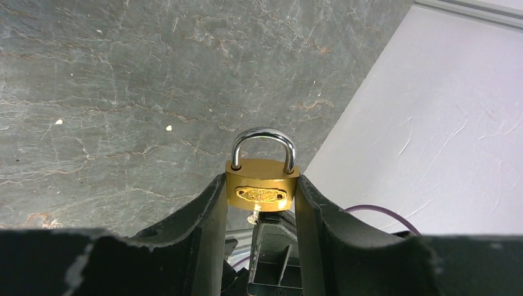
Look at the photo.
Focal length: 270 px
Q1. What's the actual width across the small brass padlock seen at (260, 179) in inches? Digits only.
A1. 1.5

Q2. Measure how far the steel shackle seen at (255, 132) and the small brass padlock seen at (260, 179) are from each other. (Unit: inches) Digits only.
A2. 1.1

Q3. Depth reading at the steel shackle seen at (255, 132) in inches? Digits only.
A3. 4.9

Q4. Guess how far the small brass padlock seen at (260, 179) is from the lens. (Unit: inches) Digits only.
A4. 5.5

